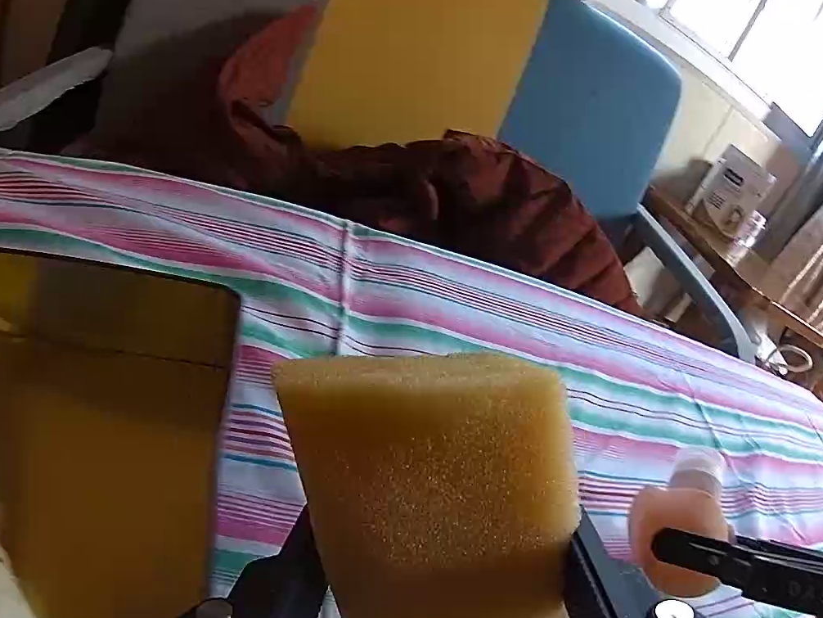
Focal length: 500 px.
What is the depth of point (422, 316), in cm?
35.3
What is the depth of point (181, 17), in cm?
62.8
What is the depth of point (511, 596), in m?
0.10
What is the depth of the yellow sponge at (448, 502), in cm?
9.8
